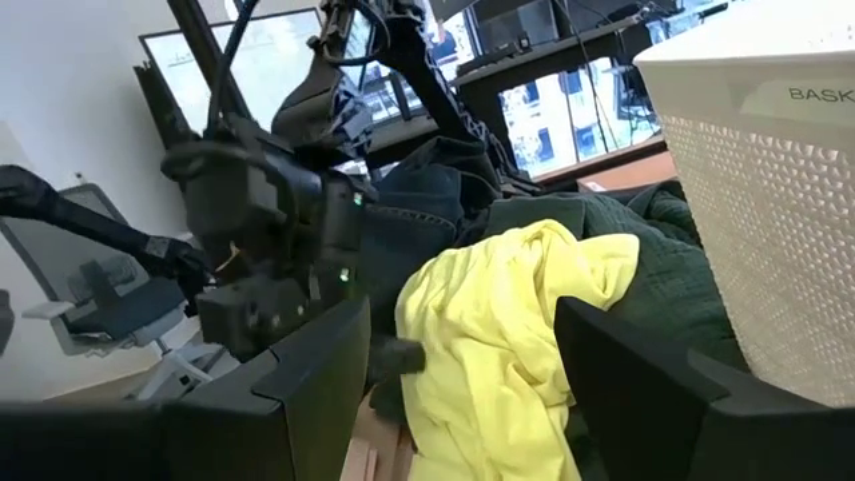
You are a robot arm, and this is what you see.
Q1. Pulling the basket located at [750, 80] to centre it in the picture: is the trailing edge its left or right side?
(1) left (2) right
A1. 2

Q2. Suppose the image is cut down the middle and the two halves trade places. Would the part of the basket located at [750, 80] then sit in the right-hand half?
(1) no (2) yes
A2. 1

